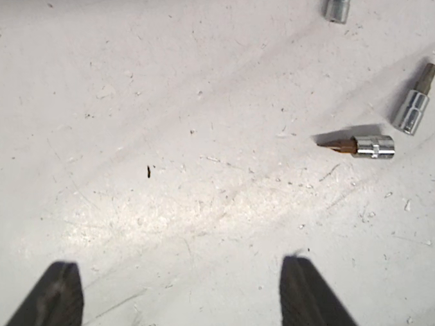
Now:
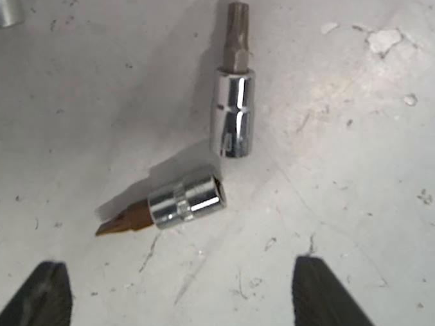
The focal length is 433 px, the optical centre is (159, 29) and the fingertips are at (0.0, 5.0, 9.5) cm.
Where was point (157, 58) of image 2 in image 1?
[382, 72]
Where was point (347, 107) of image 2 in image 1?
out of view
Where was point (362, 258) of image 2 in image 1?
[426, 224]
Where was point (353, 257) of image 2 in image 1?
[422, 221]
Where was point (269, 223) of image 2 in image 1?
[393, 183]
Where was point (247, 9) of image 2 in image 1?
out of view
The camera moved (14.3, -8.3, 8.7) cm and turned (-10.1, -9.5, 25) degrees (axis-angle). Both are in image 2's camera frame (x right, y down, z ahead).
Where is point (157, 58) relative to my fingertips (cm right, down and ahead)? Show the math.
Match in image 1: (382, 72)
Lens distortion: small
Corrected for the turn = (382, 72) rotated by (10.1, 9.5, -25) degrees = (465, -130)
Shift in x = 465 − 157 = 308 px
Pixels from centre = 465 − 159 = 306 px
Depth = (focal length × move right − pixels from centre × move ahead) / shift = (433 × 14.3 − 306 × 8.7) / 308 = (6191.9 − 2662.2) / 308 = 3529.7 / 308 = 11.5 cm
Right of the camera = (x − centre x) × depth / focal length = (157 − 159) × 11.5 / 433 = -0.1 cm
Down from the camera = (y − centre y) × depth / focal length = (58 − 29) × 11.5 / 433 = 0.8 cm
From the fingertips = (right, down, depth) − fingertips = (-0.1, 0.8, 11.5) − (0.0, 5.0, 9.5) = (-0.1, -4.2, 2.0) cm
Would the fingertips close on that exact spot? no
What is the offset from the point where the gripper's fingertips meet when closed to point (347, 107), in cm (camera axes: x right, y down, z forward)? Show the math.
Match in image 1: out of view, so can't triangulate
Estimated depth ≈ 11.8 cm
Right of the camera = (x − centre x) × depth / focal length = (347 − 159) × 11.8 / 433 = 5.1 cm
Down from the camera = (y − centre y) × depth / focal length = (107 − 29) × 11.8 / 433 = 2.1 cm
From the fingertips = (right, down, depth) − fingertips = (5.1, 2.1, 11.8) − (0.0, 5.0, 9.5) = (5.1, -2.9, 2.3) cm
Would the fingertips close on that exact spot? no
